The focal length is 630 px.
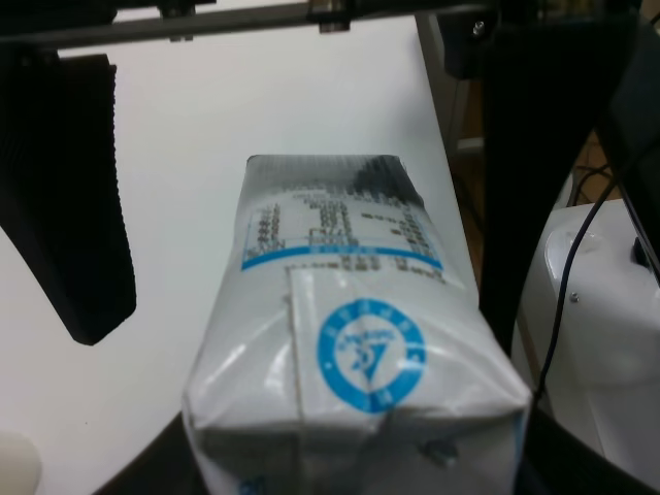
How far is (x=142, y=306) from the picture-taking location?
0.39 metres

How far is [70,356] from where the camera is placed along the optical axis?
0.38 m

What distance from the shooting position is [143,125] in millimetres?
450

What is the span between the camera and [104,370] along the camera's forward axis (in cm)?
37.6

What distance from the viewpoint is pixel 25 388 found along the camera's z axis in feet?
1.24

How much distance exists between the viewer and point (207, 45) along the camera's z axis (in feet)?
1.56

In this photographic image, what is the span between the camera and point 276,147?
43.3 cm
